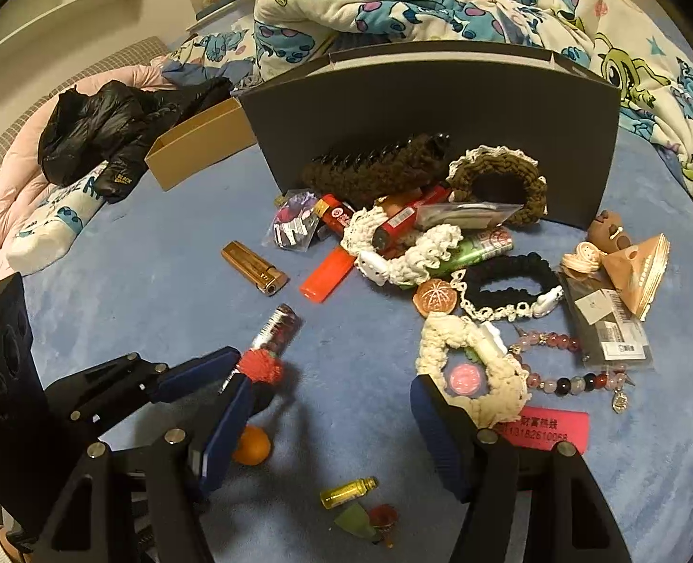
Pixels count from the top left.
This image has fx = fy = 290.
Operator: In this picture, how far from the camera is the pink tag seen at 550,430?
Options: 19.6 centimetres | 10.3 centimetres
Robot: 10.3 centimetres
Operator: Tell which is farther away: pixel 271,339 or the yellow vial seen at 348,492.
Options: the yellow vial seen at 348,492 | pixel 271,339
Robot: pixel 271,339
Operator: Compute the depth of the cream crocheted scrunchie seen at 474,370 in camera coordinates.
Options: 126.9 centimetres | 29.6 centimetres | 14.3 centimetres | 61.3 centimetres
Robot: 14.3 centimetres
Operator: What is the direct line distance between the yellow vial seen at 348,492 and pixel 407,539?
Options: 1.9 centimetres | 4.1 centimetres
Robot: 4.1 centimetres
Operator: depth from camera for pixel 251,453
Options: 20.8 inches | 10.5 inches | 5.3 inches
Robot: 5.3 inches
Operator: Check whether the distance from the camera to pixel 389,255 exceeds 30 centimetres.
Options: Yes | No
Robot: No
